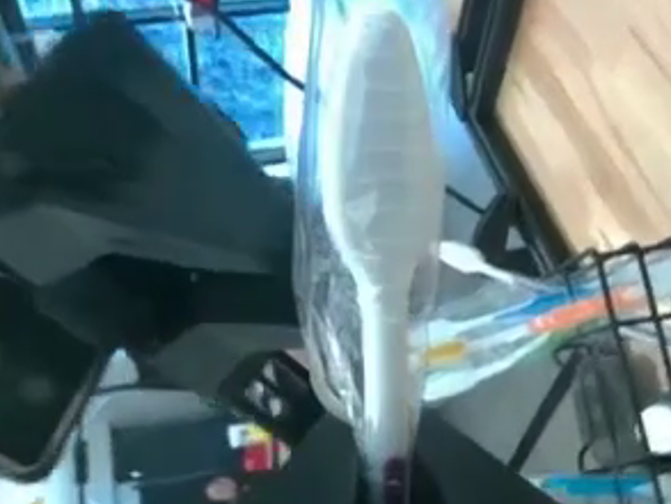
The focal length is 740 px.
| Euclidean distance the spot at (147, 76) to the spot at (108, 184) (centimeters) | 2.7 |
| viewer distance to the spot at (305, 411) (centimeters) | 24.4 |
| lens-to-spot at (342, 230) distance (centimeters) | 9.2 |
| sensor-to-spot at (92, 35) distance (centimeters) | 16.4 |
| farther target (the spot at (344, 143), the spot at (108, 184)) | spot at (108, 184) |
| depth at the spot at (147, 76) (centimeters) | 16.4 |
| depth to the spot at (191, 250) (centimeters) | 14.1 |
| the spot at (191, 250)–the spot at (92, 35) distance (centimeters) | 5.8 |
